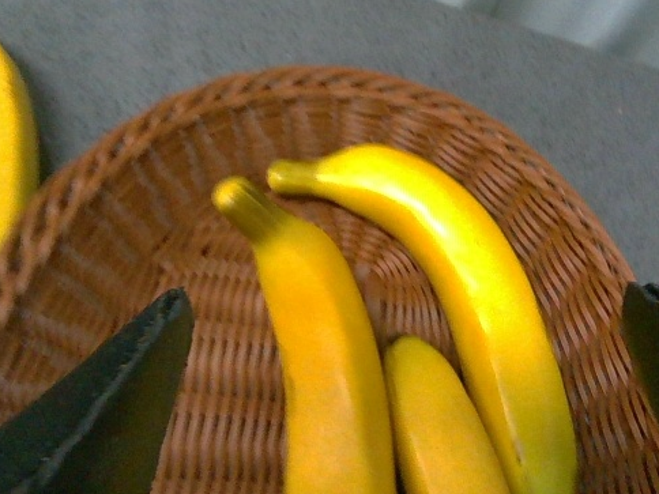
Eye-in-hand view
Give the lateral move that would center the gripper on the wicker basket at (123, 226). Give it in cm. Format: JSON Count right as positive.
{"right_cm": -10.2}
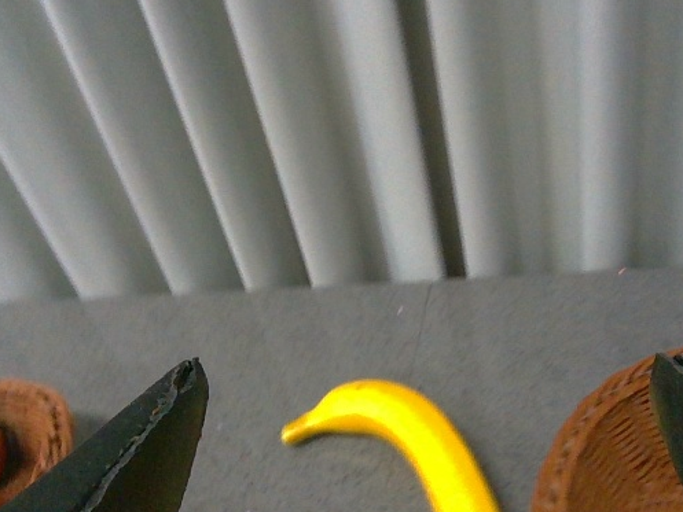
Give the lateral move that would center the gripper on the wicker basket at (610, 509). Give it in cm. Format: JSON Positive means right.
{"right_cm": 12.7}
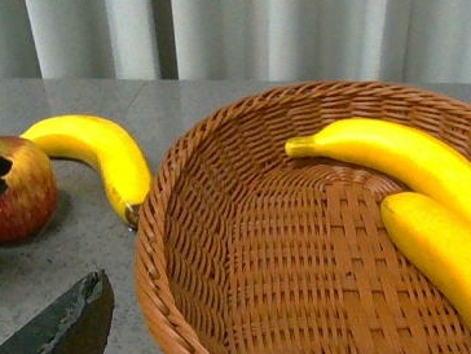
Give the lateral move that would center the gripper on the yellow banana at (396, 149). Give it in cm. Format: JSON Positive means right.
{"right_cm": 9.1}
